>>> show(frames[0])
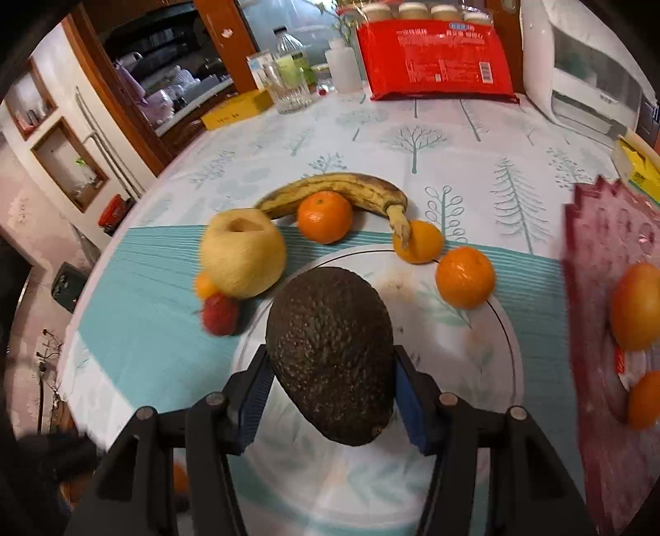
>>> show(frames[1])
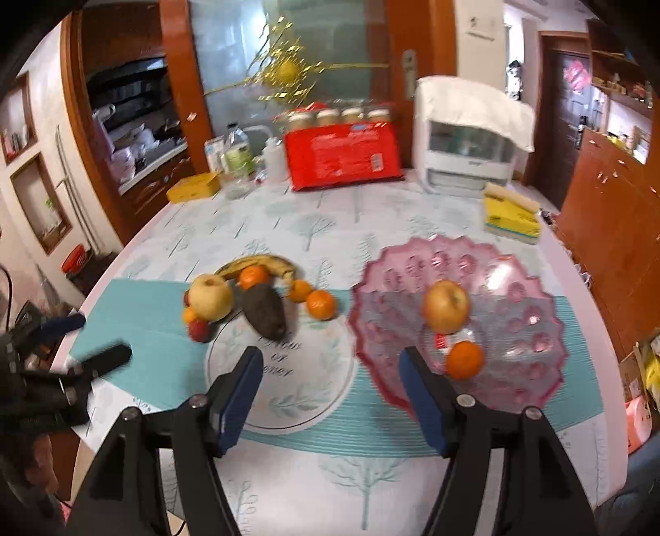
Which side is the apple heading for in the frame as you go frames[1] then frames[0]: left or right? Left.
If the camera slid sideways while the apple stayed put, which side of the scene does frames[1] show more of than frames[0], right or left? Left.
